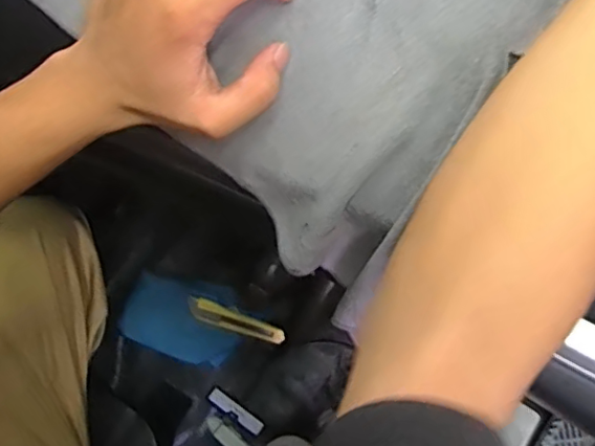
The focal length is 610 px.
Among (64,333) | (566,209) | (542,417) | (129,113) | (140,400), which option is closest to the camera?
(566,209)

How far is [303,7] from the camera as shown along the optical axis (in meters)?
0.311

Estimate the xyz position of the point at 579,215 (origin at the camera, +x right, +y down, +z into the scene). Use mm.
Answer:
(113, -3, 238)

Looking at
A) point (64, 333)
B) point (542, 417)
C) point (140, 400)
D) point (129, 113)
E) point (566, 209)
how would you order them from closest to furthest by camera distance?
point (566, 209) → point (129, 113) → point (64, 333) → point (542, 417) → point (140, 400)

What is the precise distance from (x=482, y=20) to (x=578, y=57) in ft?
0.219

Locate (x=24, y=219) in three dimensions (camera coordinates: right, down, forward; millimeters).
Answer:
(-275, -4, 623)

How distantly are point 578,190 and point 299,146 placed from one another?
151 millimetres

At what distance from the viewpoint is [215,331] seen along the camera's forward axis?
93.7 centimetres

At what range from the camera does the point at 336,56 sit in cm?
31.2

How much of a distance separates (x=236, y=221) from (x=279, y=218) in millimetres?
625

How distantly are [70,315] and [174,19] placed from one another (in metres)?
0.432

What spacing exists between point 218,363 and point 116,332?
160mm

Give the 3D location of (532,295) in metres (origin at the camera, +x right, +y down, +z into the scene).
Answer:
(0.094, 0.029, 0.240)

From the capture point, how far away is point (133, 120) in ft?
1.082

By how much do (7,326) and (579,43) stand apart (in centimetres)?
54.9

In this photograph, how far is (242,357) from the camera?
36.81 inches

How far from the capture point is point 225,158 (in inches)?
14.43

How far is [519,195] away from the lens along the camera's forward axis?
244 millimetres

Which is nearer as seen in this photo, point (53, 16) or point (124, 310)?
point (53, 16)

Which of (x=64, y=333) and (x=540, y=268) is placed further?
(x=64, y=333)

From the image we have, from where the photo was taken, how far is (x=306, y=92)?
0.325 m

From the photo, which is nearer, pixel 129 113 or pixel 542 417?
pixel 129 113

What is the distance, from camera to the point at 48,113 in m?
0.324
